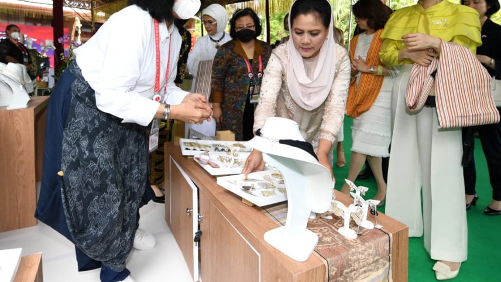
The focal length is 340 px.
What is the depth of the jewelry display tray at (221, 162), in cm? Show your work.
Edges: (193, 158), (246, 158)
Real span ~ 20.9 cm
Apparent span = 246 - 193 = 53 px
Depth = focal length * real span / apparent span = 340 * 20.9 / 53 = 134.1 cm
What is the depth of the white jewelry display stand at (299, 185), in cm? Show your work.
Edges: (279, 117), (303, 261)
Real span ~ 32.6 cm
Apparent span = sqrt((303 - 279)**2 + (261 - 117)**2) = 146 px
Depth = focal length * real span / apparent span = 340 * 32.6 / 146 = 75.9 cm
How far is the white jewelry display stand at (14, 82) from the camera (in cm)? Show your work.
Edges: (12, 62), (19, 108)
Real span ~ 28.5 cm
Apparent span = sqrt((19 - 12)**2 + (108 - 62)**2) = 47 px
Depth = focal length * real span / apparent span = 340 * 28.5 / 47 = 206.2 cm
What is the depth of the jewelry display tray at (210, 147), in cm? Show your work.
Edges: (180, 147), (251, 150)
Real span ~ 33.4 cm
Apparent span = sqrt((251 - 180)**2 + (150 - 147)**2) = 71 px
Depth = focal length * real span / apparent span = 340 * 33.4 / 71 = 159.9 cm
